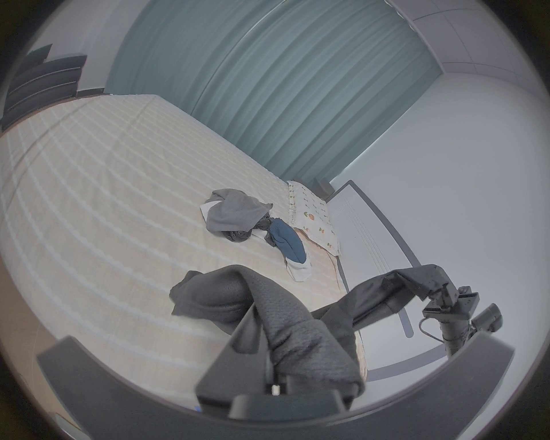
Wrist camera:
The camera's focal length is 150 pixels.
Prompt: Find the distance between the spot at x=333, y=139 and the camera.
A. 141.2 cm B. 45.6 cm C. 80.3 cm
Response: A. 141.2 cm

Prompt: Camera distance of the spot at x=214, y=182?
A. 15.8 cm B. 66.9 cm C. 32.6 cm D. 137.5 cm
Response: B. 66.9 cm

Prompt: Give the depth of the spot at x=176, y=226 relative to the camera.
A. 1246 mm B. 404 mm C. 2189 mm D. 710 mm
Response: B. 404 mm

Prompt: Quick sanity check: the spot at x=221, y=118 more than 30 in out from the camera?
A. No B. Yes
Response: B. Yes

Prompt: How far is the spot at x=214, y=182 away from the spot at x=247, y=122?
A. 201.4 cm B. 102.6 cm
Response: B. 102.6 cm

